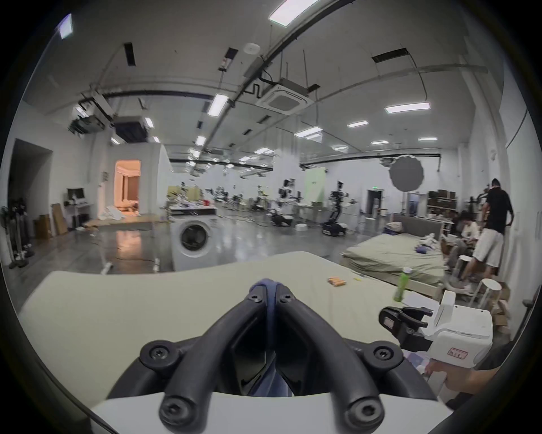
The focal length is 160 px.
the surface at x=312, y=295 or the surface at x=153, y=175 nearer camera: the surface at x=312, y=295
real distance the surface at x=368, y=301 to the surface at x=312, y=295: 0.9 feet
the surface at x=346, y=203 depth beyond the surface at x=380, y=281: 11.8 feet
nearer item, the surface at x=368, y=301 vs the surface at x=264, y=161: the surface at x=368, y=301
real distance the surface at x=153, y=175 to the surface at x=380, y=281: 22.9 feet
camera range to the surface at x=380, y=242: 6.3 feet
